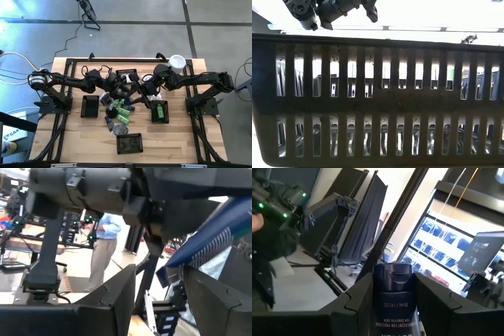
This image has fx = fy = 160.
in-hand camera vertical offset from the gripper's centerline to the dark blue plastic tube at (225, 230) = up by 3 cm
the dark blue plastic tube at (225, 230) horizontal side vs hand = right
